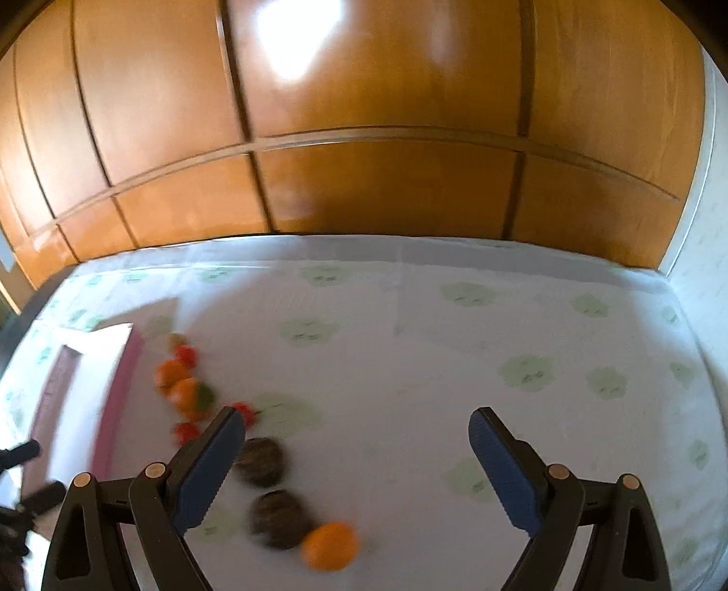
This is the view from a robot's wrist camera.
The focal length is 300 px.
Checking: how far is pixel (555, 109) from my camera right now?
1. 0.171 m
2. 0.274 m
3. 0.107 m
2
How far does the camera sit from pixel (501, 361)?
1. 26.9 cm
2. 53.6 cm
1
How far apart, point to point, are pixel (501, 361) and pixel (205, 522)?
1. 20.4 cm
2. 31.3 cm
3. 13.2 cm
2
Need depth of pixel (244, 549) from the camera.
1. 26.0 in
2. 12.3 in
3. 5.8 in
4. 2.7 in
3
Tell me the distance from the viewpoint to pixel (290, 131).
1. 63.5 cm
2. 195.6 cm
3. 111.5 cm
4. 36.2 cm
4
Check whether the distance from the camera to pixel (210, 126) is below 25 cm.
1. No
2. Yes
1
